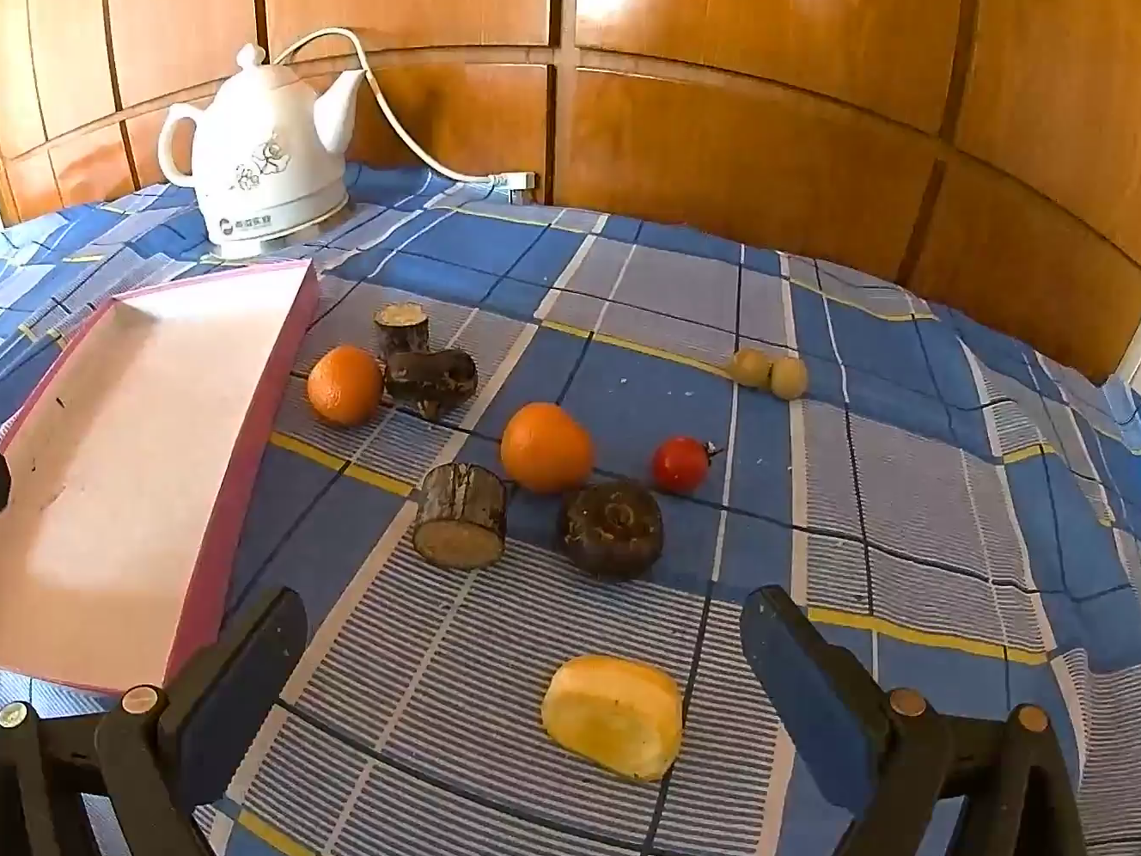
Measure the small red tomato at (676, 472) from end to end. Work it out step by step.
Actual size ≈ 2.7 cm
Edge pixels: (669, 491), (691, 438)
Size in pixels = sqrt((691 - 669)^2 + (491 - 438)^2) = 57 px
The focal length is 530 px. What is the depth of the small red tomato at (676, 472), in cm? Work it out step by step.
Depth = focal length * actual size / size in pixels = 530 * 2.7 / 57 = 25.1 cm
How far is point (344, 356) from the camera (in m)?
0.25
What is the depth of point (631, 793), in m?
0.14
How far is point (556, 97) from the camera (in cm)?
45.3
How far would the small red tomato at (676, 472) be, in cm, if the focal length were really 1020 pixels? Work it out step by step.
Depth = focal length * actual size / size in pixels = 1020 * 2.7 / 57 = 48.3 cm
